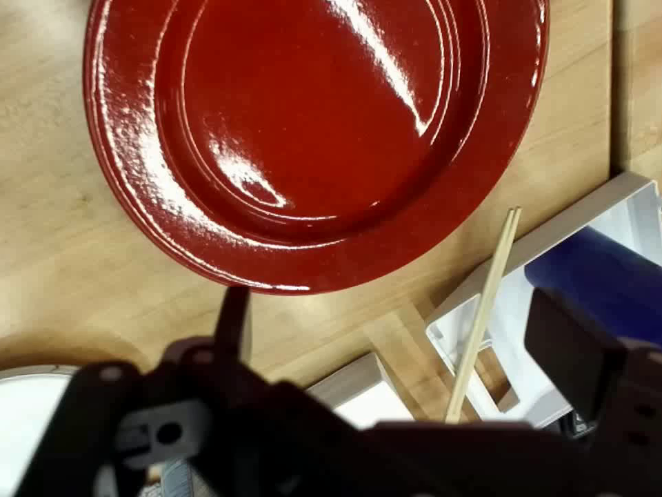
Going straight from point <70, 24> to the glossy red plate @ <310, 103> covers 13.0 centimetres.
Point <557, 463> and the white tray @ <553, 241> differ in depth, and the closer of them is point <557, 463>.
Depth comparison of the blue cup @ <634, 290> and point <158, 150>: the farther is the blue cup @ <634, 290>.
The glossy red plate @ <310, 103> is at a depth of 29.5 centimetres.
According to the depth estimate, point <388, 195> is 34.2 centimetres from the camera.
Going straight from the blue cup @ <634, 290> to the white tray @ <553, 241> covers 6.5 centimetres.
